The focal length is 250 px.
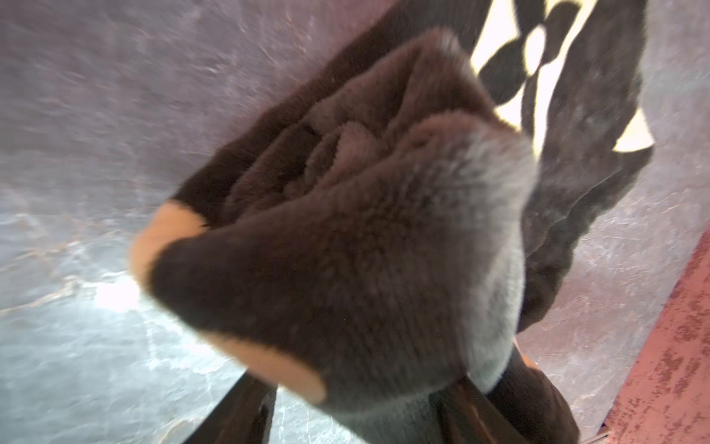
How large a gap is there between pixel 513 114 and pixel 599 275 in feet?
0.99

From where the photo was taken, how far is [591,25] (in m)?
0.17

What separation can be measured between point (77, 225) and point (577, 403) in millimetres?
660

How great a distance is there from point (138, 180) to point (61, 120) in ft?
0.10

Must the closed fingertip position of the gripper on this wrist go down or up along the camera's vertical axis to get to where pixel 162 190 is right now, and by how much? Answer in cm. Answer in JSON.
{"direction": "up", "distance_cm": 6.3}

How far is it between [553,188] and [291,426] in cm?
26.8

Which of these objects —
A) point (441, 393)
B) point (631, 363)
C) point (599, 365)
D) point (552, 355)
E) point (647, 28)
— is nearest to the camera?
point (441, 393)

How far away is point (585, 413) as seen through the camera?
0.45 meters

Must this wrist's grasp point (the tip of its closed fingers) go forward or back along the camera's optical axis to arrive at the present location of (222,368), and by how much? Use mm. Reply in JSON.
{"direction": "forward", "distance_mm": 52}

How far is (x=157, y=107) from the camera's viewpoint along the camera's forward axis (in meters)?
0.11

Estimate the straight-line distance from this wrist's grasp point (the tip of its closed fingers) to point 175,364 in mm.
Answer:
108

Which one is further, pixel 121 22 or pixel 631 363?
pixel 631 363

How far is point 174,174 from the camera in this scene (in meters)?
0.11

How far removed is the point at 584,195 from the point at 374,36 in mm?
234

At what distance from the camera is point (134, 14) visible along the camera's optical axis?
0.10 metres

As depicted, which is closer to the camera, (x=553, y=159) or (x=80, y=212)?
(x=80, y=212)

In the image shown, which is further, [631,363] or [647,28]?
[631,363]

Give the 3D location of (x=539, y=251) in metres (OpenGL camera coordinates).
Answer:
(0.168, -0.026, -0.223)

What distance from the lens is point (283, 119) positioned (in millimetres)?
122

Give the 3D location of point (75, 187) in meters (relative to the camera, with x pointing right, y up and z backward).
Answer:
(-0.114, 0.013, -0.102)

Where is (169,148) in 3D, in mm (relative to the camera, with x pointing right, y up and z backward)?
(-82, 30, -111)

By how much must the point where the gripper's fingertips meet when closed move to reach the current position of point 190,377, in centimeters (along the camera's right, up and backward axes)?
(-9.3, -3.4, -4.6)

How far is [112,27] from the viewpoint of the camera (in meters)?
0.09

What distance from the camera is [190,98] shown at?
0.11 metres

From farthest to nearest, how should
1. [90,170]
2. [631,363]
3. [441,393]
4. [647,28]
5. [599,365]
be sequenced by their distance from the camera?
[631,363]
[599,365]
[647,28]
[90,170]
[441,393]

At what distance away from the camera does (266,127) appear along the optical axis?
0.399 feet

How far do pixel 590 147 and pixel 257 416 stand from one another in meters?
0.29
